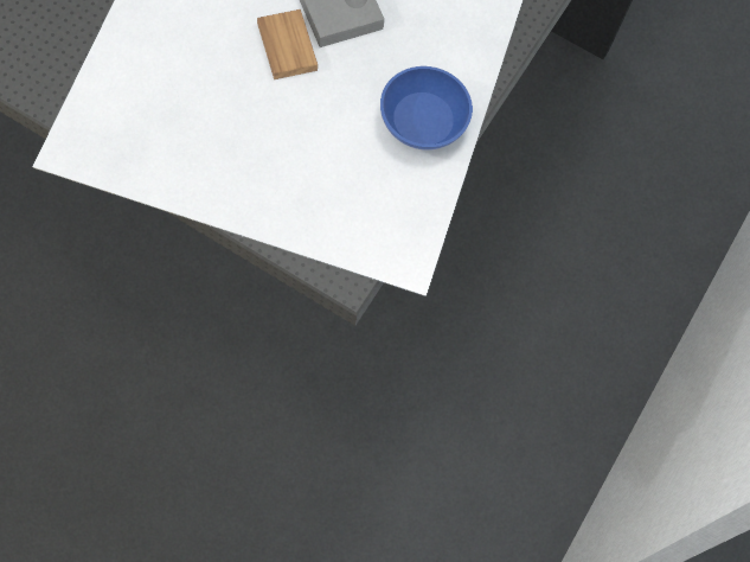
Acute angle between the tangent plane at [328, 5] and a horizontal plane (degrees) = 0°
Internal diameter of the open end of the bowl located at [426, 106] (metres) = 0.076 meters
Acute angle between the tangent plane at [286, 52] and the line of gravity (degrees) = 90°
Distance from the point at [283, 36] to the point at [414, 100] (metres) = 0.131 meters
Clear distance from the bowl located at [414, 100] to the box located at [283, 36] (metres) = 0.067 meters
